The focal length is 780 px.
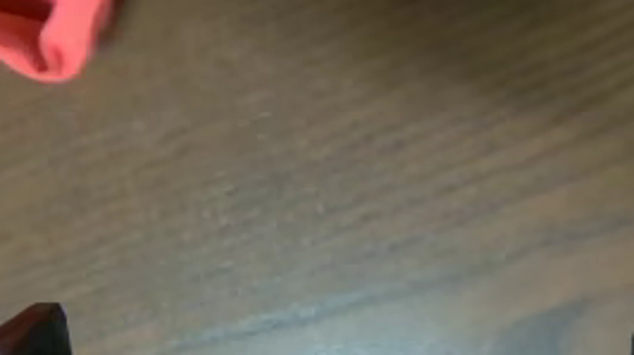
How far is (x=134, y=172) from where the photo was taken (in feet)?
0.79

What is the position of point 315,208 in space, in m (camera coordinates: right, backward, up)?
(0.000, -0.229, -0.009)

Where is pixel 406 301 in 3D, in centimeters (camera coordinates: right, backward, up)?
(2.6, -22.5, -3.5)

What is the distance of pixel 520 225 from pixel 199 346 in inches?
3.95

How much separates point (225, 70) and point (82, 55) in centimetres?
4.5

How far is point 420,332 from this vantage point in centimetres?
22.4

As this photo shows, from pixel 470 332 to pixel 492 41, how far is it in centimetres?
8.2

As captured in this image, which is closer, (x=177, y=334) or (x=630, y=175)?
(x=630, y=175)

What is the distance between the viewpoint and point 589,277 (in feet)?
0.71

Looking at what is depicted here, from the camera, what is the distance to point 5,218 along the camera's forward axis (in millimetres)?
248

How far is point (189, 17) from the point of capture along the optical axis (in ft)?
0.77

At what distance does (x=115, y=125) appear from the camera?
24.0cm

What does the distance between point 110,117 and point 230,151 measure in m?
0.04

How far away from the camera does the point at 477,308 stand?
8.71 inches

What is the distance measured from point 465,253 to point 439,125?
37 millimetres

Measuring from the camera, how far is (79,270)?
0.24 m

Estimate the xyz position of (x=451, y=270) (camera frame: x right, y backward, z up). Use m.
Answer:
(0.038, -0.222, -0.026)

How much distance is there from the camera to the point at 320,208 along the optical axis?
229 millimetres

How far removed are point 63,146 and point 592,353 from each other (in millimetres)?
167

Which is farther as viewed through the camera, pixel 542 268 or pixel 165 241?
pixel 165 241
